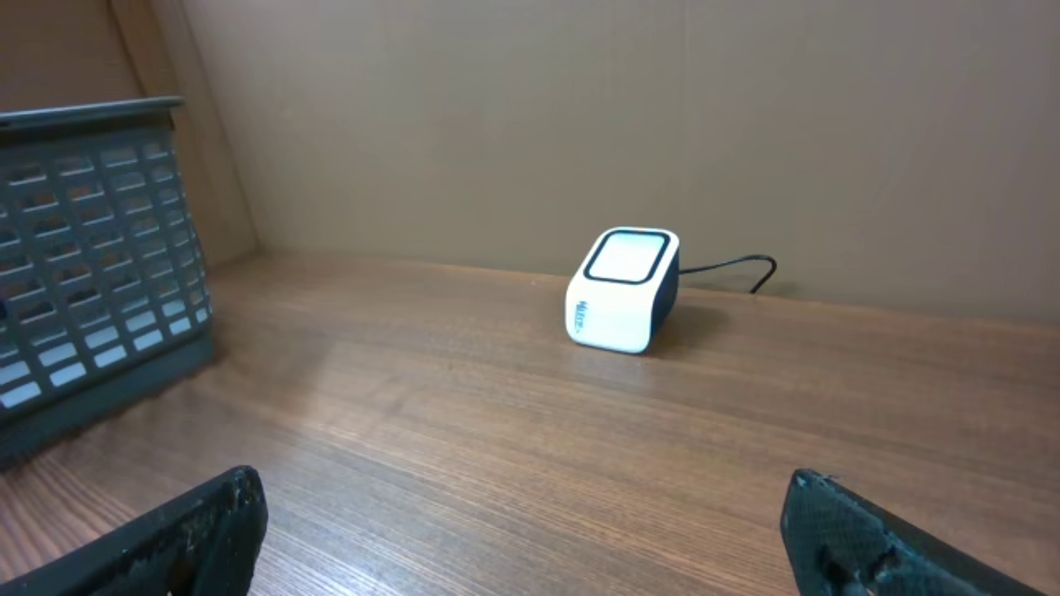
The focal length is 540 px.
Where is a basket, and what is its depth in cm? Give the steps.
Location: (105, 295)
Endpoints: (105, 413), (106, 105)
Apparent size = √((106 - 105)² + (413 - 105)²) = 308 px
Real size ≈ 29.8 cm
Depth = focal length · real size / apparent size = 540 · 29.8 / 308 = 52.2 cm
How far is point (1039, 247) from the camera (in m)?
0.471
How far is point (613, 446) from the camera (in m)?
0.399
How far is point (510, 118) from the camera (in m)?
0.692
